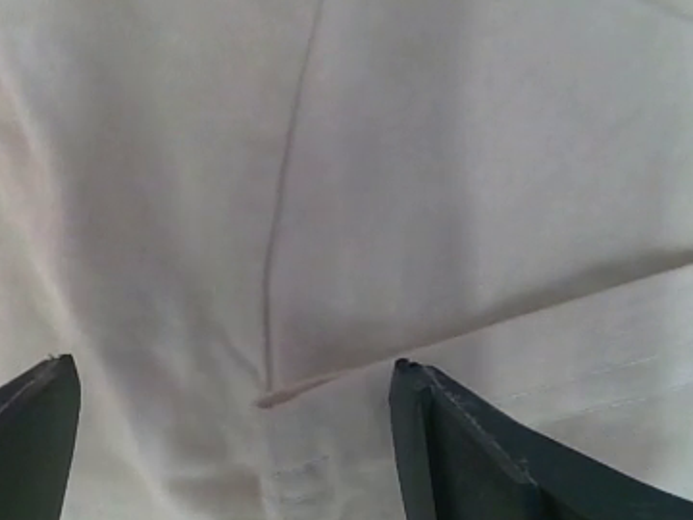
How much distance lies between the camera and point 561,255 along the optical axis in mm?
169

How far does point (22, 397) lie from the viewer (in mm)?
107

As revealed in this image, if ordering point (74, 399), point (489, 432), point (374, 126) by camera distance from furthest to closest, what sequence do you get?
point (374, 126), point (74, 399), point (489, 432)

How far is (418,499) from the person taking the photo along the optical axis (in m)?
0.129

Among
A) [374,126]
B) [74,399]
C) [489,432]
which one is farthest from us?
[374,126]

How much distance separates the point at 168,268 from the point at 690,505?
0.401ft

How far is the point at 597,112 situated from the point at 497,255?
1.40 inches

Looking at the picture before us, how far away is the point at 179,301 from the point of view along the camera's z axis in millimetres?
173

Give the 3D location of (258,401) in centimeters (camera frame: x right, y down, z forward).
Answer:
(-2.0, 3.3, 17.2)

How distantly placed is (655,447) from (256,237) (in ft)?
0.326

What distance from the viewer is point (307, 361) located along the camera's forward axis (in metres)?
0.173

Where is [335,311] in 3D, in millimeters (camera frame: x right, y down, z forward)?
(-3, 12, 172)

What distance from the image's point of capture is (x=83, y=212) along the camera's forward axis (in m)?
0.171

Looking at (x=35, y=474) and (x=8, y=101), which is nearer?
(x=35, y=474)

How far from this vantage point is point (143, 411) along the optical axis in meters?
0.176

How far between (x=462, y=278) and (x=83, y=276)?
87mm

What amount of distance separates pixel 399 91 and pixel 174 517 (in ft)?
0.372

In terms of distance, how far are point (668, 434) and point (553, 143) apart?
0.069 metres

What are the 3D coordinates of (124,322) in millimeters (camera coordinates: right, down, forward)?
(-53, 15, 174)

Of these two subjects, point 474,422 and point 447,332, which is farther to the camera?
point 447,332

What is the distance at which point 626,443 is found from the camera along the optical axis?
0.569 ft

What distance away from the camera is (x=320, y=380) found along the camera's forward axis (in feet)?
0.569

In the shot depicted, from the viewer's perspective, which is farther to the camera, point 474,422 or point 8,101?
point 8,101
